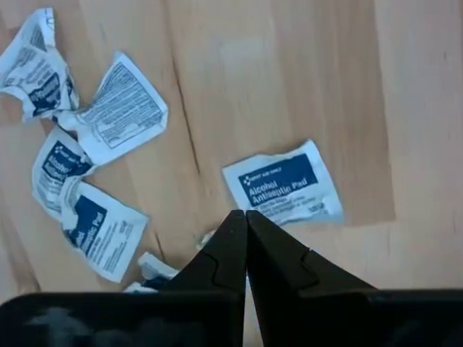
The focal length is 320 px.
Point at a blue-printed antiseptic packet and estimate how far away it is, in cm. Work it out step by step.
Location: (284, 184)
Endpoints: (237, 205), (331, 178)
Apparent span = sqrt((331 - 237)^2 + (205 - 178)^2) = 98 px
Actual span: about 5.0 cm
Distance from the camera = focal length * actual span / apparent span = 320 * 5.0 / 98 = 16.3 cm
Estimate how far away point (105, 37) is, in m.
0.16
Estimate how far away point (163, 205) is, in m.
0.18
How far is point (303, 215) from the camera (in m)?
0.17
